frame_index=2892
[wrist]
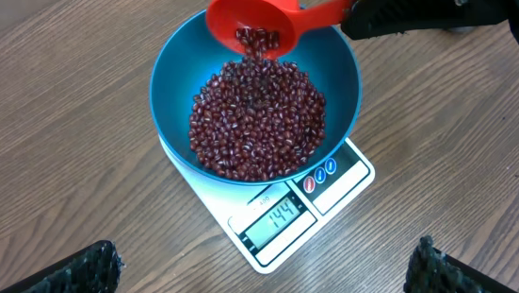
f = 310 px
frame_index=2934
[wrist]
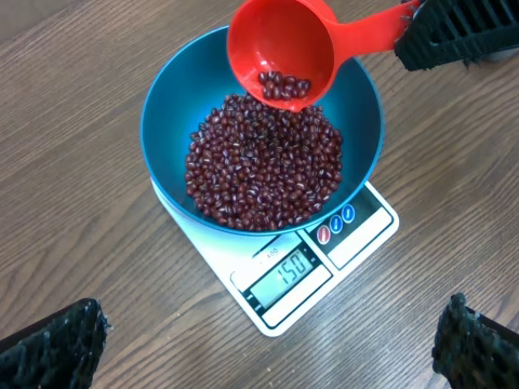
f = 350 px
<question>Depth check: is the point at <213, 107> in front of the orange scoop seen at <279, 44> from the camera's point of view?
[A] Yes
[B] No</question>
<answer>B</answer>
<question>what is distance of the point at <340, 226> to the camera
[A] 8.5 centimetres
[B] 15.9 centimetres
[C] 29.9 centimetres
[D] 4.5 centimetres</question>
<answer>C</answer>
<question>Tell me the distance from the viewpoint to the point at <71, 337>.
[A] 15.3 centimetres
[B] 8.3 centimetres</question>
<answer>B</answer>
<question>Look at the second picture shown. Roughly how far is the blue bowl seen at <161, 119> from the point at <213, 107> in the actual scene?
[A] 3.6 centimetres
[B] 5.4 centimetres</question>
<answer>B</answer>
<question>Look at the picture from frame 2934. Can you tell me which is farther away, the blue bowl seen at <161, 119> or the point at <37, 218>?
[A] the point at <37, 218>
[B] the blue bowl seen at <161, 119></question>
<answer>A</answer>
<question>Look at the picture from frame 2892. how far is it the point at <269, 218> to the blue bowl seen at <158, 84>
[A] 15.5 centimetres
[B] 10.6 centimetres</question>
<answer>A</answer>
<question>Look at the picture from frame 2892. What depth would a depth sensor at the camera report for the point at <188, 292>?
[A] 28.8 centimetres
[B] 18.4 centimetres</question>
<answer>A</answer>
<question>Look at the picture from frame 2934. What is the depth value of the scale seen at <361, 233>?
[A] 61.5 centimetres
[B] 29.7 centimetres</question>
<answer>B</answer>
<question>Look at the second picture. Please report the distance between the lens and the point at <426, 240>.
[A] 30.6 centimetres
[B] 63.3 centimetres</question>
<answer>A</answer>
